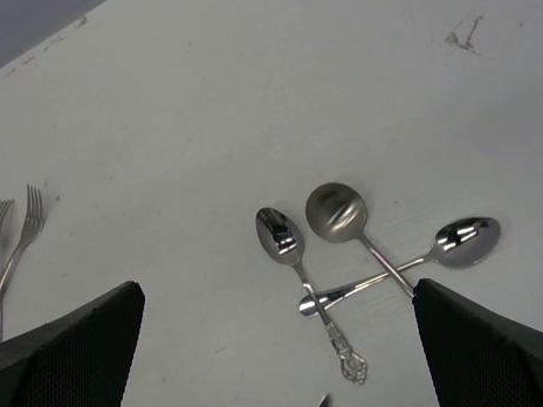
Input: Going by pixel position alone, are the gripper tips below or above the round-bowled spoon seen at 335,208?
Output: Below
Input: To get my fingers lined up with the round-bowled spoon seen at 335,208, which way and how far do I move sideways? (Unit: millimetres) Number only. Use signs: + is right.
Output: 43
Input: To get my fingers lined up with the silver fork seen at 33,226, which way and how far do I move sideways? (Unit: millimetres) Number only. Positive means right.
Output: -274
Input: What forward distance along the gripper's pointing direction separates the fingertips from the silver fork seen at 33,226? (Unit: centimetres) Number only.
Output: 23.8
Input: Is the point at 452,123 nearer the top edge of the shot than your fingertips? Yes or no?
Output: Yes
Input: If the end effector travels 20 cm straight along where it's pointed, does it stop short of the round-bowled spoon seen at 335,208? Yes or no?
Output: No
